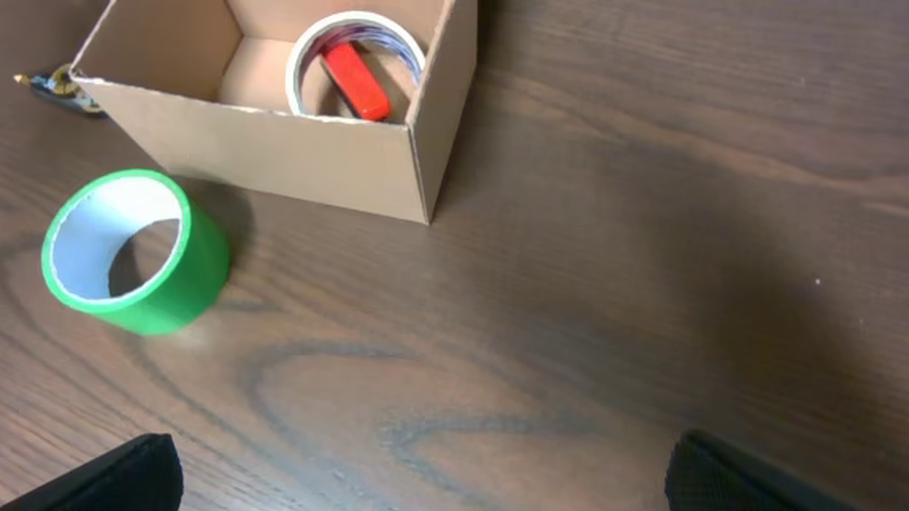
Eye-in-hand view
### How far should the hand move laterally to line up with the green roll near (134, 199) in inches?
7 inches left.

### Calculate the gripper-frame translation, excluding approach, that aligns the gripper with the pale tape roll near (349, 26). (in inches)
2 inches left, then 3 inches up.

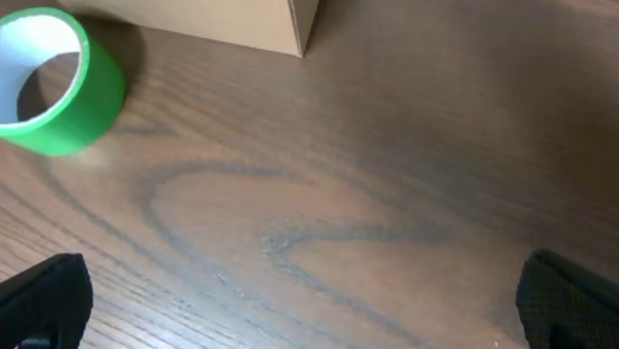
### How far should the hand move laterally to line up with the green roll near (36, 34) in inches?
7 inches left.

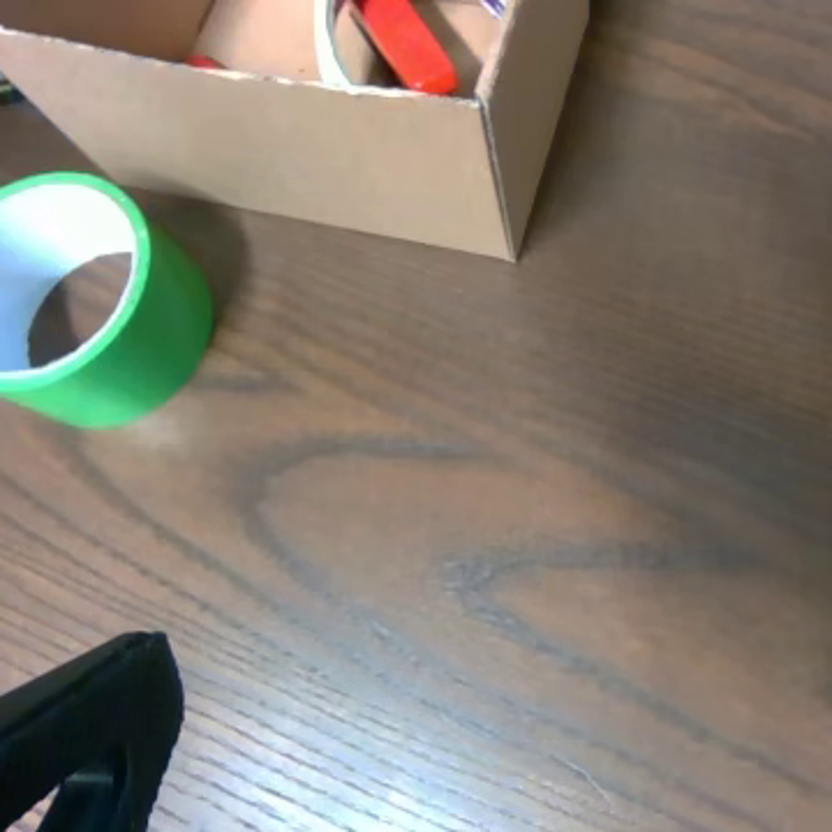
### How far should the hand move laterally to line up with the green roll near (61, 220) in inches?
8 inches left.

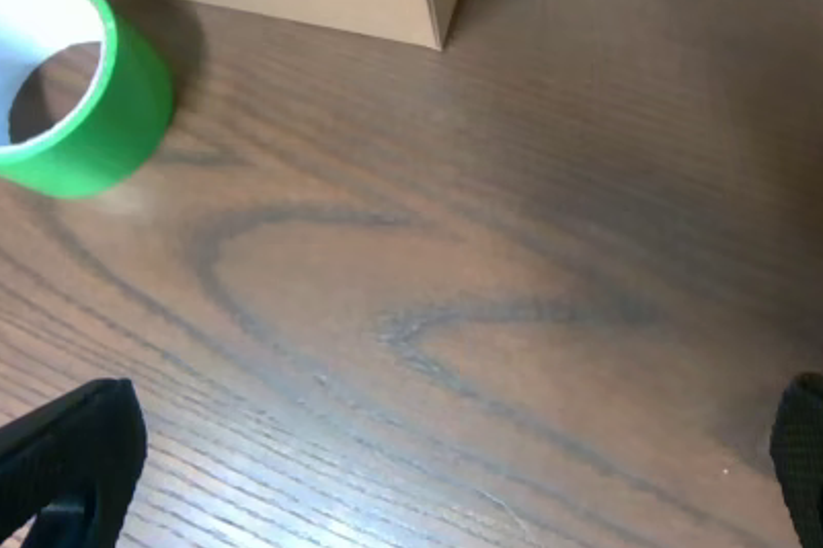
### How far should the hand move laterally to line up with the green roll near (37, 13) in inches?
8 inches left.

